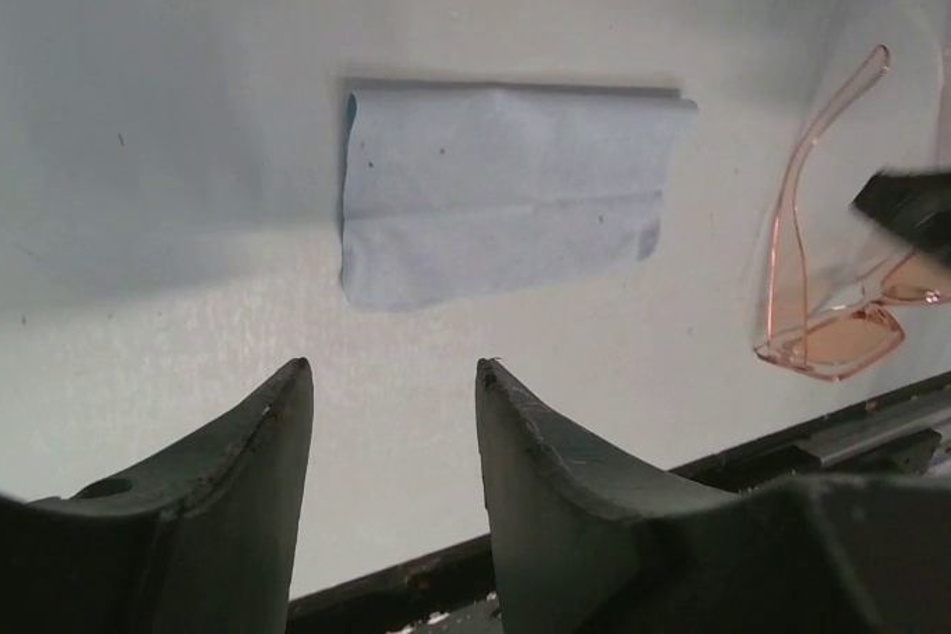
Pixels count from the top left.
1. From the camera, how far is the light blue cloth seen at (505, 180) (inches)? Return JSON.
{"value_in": 7.9}
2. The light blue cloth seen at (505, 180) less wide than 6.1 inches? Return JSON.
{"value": true}
